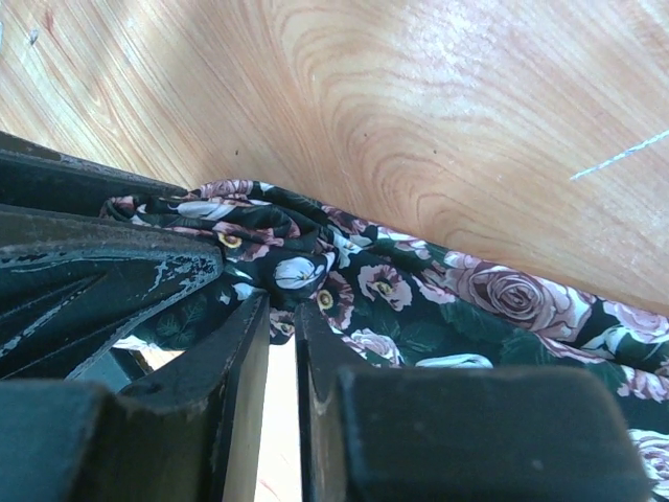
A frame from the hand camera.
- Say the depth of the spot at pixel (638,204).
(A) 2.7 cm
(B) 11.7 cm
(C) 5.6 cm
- B
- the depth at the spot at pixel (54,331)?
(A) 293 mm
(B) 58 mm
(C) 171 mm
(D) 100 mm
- D
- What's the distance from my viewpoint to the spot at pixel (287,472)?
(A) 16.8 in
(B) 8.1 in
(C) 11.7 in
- B
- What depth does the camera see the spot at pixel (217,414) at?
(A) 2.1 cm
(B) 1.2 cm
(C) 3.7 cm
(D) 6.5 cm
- D
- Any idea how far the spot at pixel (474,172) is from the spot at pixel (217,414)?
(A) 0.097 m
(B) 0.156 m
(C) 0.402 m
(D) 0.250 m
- A
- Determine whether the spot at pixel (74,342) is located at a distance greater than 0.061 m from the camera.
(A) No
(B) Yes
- B
